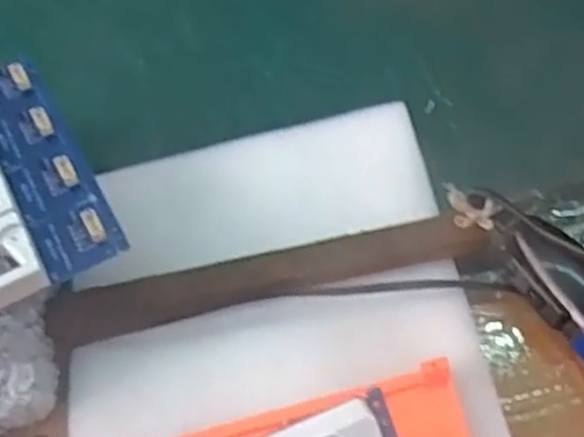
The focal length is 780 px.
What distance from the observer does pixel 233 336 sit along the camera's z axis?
0.427 meters

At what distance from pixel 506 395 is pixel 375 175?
14.5cm

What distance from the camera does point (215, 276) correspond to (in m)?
0.433

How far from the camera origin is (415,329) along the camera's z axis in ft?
1.335

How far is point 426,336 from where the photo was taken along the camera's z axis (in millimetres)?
403

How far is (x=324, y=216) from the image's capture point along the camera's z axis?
448 mm

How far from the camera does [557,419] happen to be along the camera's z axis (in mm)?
380

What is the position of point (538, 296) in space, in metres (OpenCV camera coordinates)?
(0.124, 0.039, 0.380)

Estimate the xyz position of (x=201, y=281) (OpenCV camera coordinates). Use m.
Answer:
(-0.045, 0.032, 0.432)

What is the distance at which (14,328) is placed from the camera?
16.81 inches

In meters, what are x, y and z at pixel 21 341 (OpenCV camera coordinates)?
(-0.131, 0.059, 0.422)

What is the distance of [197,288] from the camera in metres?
0.432

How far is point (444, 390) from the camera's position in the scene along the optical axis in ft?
1.246
